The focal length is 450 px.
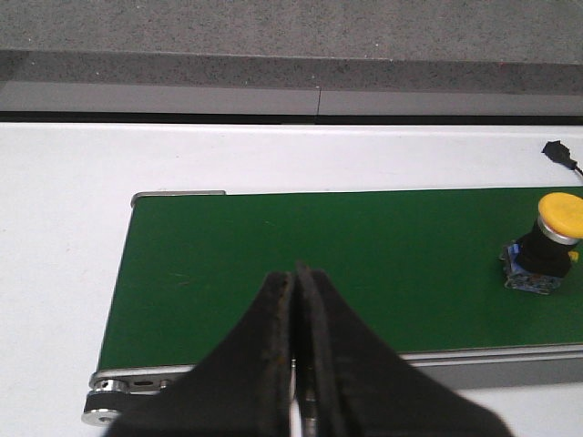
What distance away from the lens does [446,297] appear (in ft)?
1.08

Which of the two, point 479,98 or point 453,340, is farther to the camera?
point 479,98

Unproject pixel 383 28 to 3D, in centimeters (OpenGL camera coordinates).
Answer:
(11.3, 21.1, -55.9)

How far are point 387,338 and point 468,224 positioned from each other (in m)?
0.13

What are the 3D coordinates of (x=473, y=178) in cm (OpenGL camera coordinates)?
(21.0, 2.2, -52.0)

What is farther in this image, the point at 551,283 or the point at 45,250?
the point at 45,250

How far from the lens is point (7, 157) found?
50.6 centimetres

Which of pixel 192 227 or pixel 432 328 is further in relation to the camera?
pixel 192 227

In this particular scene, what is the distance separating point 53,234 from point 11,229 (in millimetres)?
41

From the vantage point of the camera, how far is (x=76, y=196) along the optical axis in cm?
47.0

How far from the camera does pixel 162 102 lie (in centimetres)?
55.0

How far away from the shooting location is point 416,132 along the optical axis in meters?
0.58

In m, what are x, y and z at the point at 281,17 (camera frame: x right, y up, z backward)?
(-0.014, 0.227, -0.565)

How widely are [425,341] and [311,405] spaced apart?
0.23 m

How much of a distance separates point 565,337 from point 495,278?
5.8 cm

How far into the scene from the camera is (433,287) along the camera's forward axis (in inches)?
13.16

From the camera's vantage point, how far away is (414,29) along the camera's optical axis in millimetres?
561

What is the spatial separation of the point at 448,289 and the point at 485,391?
0.09 m

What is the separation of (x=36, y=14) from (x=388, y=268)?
505 millimetres

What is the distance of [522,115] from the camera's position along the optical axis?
0.59 meters

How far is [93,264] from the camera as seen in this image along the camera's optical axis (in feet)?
1.36

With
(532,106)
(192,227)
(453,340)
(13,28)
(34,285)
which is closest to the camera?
(453,340)

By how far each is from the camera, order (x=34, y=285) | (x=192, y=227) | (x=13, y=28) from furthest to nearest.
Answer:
1. (x=13, y=28)
2. (x=34, y=285)
3. (x=192, y=227)
